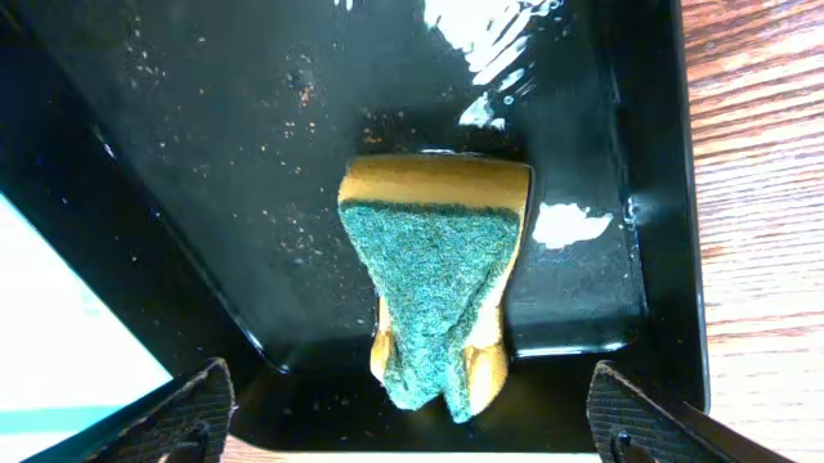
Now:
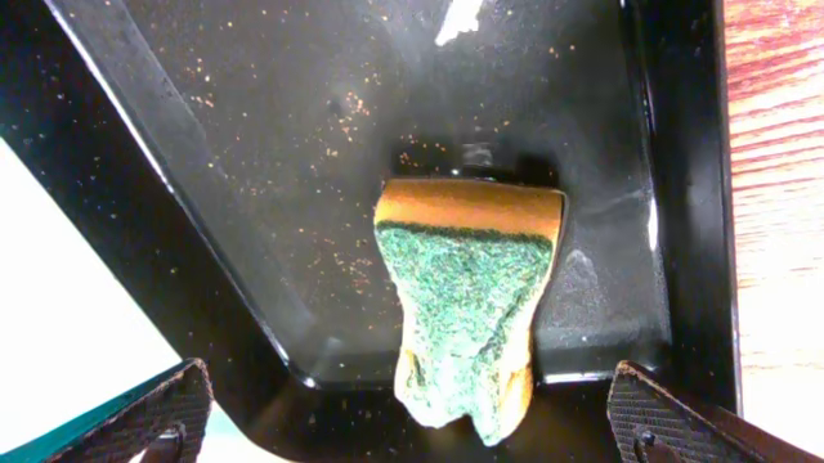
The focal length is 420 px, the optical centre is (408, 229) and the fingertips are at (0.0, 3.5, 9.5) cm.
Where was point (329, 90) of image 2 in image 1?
[290, 65]
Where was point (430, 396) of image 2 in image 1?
[407, 378]
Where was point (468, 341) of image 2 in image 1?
[438, 320]
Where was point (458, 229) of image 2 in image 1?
[424, 205]
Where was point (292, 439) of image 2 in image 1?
[268, 427]
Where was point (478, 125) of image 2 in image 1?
[444, 98]
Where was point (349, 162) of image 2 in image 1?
[312, 140]
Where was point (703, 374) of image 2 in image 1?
[672, 343]
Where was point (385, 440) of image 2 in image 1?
[361, 424]
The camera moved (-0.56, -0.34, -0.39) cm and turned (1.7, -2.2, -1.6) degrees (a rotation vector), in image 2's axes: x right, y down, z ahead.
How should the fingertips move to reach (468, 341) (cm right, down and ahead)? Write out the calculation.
In image 1: (438, 320)
Lens distortion: small
Without the rotation = (438, 320) rotated by (-1.7, 2.2, 1.6) degrees = (452, 335)
Disparity in x = 452 − 468 = -16 px
Pixels from centre = 452 − 408 = 44 px
Depth = (focal length × move right − pixels from centre × move ahead) ÷ disparity = (420 × (-0.56) − 44 × (-0.39)) ÷ (-16) = (-235.2 − (-17.16)) ÷ (-16) = -218.04 ÷ (-16) = 13.6 cm
Right of the camera = (x − centre x) × depth ÷ focal length = (468 − 408) × 13.6 ÷ 420 = 1.9 cm
Down from the camera = (y − centre y) × depth ÷ focal length = (341 − 229) × 13.6 ÷ 420 = 3.6 cm
Offset = (right, down, depth) − fingertips = (1.9, 3.6, 13.6) − (0.0, 3.5, 9.5) = (1.9, 0.1, 4.1) cm
If I closed now, would that point be between the fingertips? no
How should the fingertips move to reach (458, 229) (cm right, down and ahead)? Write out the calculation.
In image 1: (424, 205)
Lens distortion: small, but there's too little parallax to triangulate reliably
Depth by eye ≈ 12.1 cm
Right of the camera = (x − centre x) × depth ÷ focal length = (458 − 408) × 12.1 ÷ 420 = 1.4 cm
Down from the camera = (y − centre y) × depth ÷ focal length = (229 − 229) × 12.1 ÷ 420 = 0.0 cm
Offset = (right, down, depth) − fingertips = (1.4, 0.0, 12.1) − (0.0, 3.5, 9.5) = (1.4, -3.5, 2.6) cm
If I closed now, would that point be between the fingertips? no
